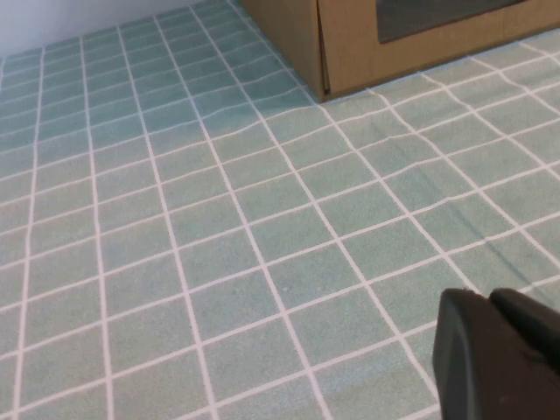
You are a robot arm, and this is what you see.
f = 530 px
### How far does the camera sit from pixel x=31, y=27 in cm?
66.7 centimetres.

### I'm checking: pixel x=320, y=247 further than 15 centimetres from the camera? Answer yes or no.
Yes.

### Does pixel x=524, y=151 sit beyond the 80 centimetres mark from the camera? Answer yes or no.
No.

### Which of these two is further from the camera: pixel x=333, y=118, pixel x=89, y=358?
Pixel x=333, y=118.

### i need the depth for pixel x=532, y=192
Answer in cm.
32.5 centimetres.

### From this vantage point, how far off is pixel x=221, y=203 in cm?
37.0 centimetres.

